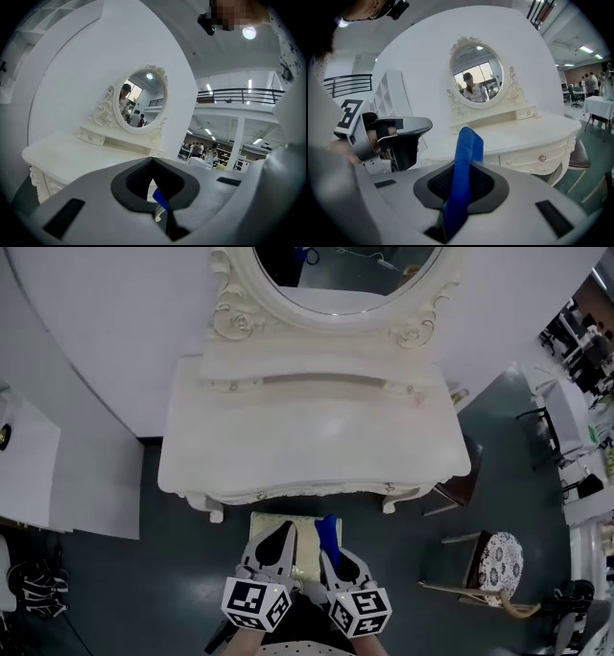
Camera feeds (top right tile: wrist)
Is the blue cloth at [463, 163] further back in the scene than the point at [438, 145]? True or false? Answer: false
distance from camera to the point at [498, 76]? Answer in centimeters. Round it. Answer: 52 cm
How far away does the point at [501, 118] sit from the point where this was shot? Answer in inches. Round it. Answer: 21 in
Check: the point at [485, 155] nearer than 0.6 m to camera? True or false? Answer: true
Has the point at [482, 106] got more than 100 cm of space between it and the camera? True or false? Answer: false
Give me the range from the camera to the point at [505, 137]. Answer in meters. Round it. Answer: 0.34 m
